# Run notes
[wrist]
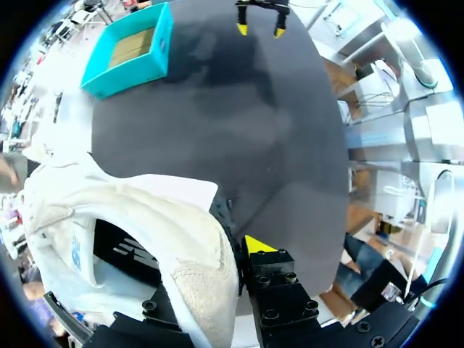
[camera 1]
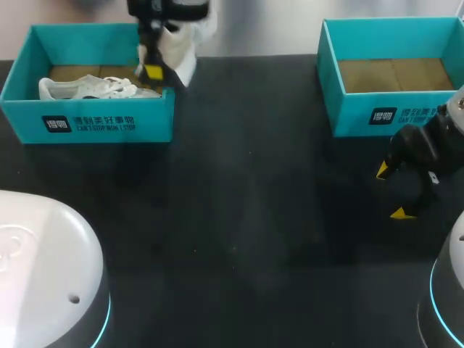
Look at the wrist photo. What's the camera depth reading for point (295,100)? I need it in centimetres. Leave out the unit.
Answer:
44.1
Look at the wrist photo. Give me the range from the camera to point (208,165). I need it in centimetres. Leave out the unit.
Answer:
43.3
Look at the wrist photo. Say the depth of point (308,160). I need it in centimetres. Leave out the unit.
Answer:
45.8
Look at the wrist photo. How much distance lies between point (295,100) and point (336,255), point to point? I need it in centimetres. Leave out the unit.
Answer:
66.5
